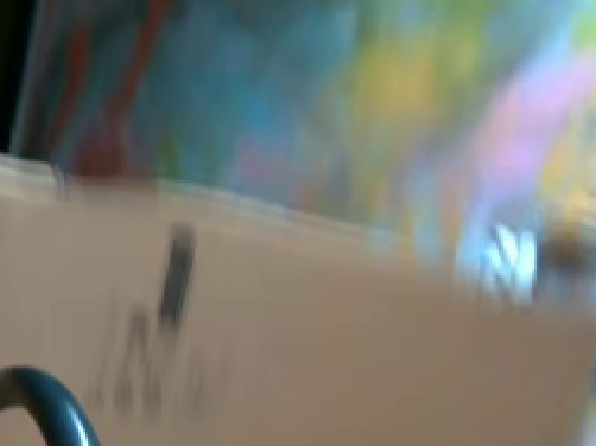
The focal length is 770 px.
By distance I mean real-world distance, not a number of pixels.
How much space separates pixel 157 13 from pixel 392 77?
0.652 meters

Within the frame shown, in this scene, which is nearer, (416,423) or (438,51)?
(416,423)

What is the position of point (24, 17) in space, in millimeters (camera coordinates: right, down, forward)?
(-754, -573, 2077)

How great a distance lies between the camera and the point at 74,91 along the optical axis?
6.030 feet

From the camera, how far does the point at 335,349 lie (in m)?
0.614

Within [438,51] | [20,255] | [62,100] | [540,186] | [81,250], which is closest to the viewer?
[20,255]

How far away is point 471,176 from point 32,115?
1.315 metres

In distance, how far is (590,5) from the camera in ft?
3.351

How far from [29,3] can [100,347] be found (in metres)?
1.856

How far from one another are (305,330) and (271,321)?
0.035m

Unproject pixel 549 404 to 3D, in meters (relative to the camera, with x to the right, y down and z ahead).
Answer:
(0.250, 0.188, 0.846)

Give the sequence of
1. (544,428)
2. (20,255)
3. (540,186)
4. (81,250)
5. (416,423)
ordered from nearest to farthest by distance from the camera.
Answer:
(20,255) → (81,250) → (416,423) → (544,428) → (540,186)

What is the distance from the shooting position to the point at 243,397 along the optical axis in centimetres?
55.2

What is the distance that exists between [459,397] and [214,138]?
83.7 cm

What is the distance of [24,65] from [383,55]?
1.210 metres

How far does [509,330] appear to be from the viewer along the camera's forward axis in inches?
30.60

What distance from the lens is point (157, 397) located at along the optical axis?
0.500 meters

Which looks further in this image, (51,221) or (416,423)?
(416,423)

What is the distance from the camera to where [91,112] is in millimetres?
1772

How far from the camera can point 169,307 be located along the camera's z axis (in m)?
0.498

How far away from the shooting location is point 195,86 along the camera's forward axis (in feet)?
4.955

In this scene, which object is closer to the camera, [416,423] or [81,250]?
[81,250]

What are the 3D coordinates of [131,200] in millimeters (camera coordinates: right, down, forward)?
(-103, -14, 469)
